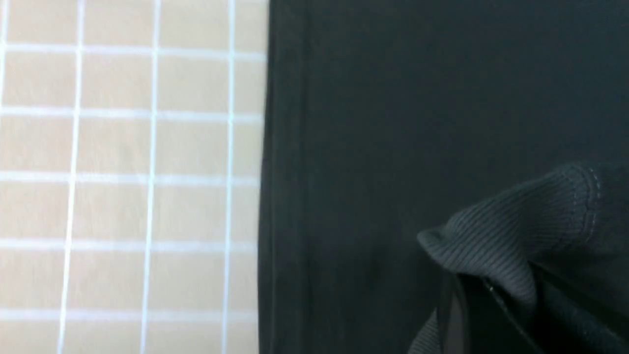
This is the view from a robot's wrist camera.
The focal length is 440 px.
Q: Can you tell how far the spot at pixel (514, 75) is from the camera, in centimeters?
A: Approximately 29.2 cm.
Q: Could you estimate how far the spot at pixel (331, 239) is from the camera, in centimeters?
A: Approximately 27.8 cm.
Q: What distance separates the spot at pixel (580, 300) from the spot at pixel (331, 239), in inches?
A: Approximately 7.6 in.
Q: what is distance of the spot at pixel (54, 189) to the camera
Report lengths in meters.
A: Approximately 0.274 m.
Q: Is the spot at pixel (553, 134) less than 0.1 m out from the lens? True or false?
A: False.
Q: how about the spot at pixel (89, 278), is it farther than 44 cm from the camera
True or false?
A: False.
